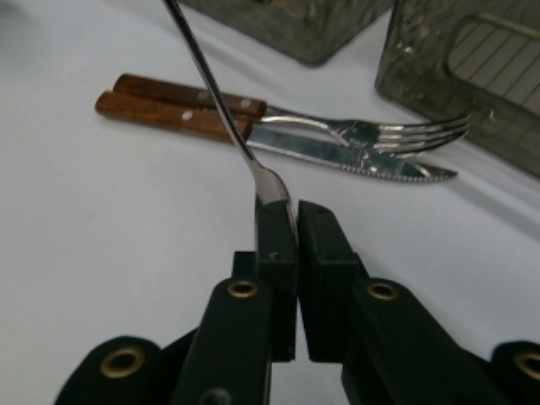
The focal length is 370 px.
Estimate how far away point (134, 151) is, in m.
0.211
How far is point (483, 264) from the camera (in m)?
0.156
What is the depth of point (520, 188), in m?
0.173
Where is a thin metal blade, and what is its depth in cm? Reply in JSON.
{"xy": [370, 164], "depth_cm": 18.4}
